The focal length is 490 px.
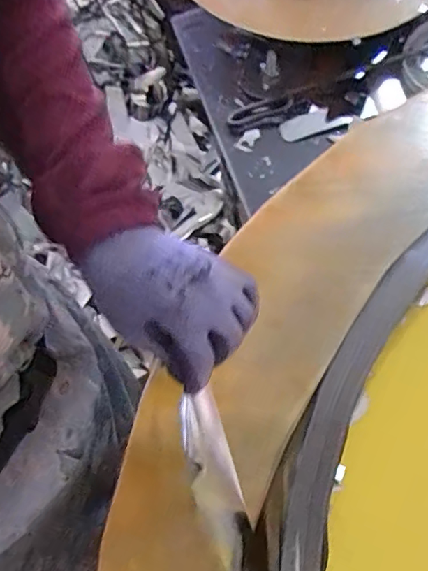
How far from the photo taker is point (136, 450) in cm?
44.1

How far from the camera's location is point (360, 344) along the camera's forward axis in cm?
42.3

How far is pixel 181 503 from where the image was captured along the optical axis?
41.6 centimetres

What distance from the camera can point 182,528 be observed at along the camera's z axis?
40.6 centimetres

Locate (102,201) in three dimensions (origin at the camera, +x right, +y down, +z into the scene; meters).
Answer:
(-0.066, -0.048, 0.334)

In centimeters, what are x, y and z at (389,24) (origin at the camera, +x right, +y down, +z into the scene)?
(21.2, -29.9, 61.2)

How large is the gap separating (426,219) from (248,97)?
29.1 centimetres

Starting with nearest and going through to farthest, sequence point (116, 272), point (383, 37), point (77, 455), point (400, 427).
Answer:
point (116, 272) < point (77, 455) < point (400, 427) < point (383, 37)

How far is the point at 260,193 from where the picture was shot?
0.613 metres

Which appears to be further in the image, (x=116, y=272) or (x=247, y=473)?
(x=247, y=473)

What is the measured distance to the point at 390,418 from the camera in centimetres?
50.4

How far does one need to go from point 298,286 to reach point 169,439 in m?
0.196

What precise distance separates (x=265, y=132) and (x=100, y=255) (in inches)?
15.02

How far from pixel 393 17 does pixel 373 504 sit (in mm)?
567

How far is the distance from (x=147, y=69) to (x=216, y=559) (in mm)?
1669

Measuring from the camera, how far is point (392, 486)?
49.4cm

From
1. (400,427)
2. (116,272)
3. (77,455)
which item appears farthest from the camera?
(400,427)

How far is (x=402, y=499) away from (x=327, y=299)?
0.780 feet

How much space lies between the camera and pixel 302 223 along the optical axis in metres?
0.538

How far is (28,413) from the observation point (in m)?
0.367

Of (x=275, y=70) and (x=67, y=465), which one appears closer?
(x=67, y=465)

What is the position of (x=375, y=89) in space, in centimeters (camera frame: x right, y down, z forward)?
(21.1, -24.3, 65.1)
